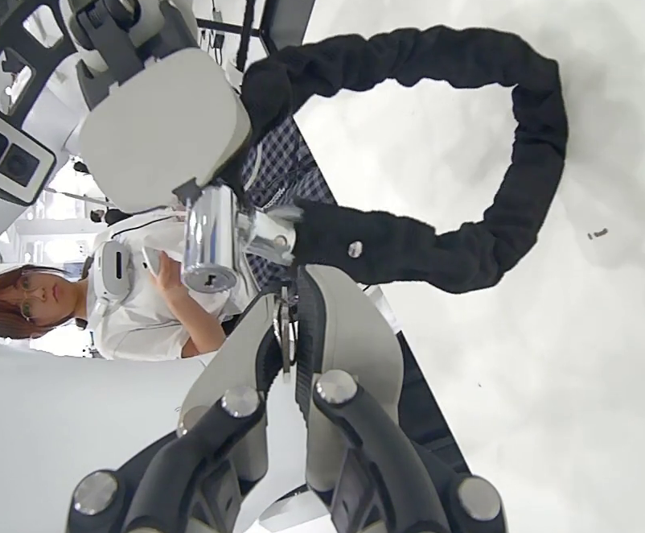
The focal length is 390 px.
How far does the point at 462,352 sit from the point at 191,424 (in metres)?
0.31

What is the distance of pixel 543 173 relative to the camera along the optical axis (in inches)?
9.98

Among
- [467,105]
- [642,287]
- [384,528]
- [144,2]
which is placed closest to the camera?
[384,528]

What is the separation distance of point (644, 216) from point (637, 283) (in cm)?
3.9

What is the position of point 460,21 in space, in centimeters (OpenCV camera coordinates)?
(11.4, -20.4, 33.1)

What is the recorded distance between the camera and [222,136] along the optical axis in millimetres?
126

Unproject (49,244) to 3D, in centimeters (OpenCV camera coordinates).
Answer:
(-238.0, -19.7, 316.9)

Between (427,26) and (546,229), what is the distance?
22.1 centimetres

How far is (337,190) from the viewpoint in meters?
0.52

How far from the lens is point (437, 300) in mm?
373

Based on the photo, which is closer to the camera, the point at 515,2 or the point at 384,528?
the point at 384,528

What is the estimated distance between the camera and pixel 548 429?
279 millimetres

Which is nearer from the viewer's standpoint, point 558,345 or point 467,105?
point 558,345

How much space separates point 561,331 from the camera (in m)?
0.27

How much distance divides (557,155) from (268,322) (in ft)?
0.79

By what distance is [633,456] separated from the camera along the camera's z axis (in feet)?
0.75

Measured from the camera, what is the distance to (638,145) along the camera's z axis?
22.5 cm

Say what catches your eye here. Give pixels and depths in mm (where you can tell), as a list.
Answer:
- keyhole [210,279]: 131 mm
- black-sleeved cable [526,142]
- lock [210,241]: 128 mm
